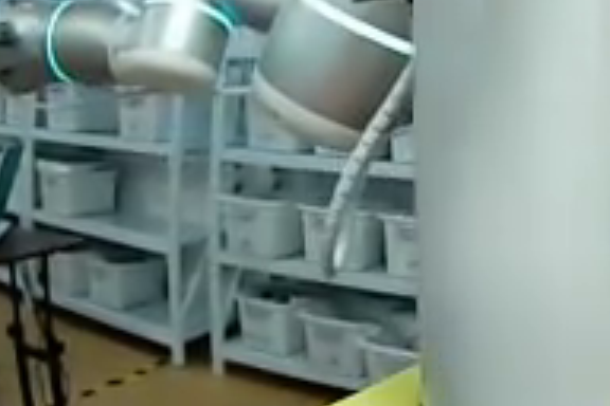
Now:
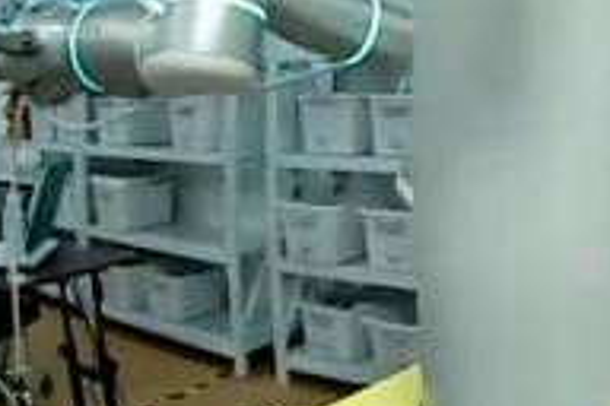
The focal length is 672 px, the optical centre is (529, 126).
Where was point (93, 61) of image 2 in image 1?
[68, 56]
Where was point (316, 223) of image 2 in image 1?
[255, 217]
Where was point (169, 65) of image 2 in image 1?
[141, 62]
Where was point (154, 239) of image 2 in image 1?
[97, 226]
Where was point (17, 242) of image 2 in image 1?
out of view
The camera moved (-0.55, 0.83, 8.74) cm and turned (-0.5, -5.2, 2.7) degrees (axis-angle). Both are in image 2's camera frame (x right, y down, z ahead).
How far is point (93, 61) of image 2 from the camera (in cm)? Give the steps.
Same point in image 1: (68, 56)
Lens distortion: too large to triangulate
Depth ~ 71.5 cm
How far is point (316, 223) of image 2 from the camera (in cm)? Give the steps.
Same point in image 1: (255, 217)
Lens distortion: too large to triangulate
Depth ~ 243.5 cm
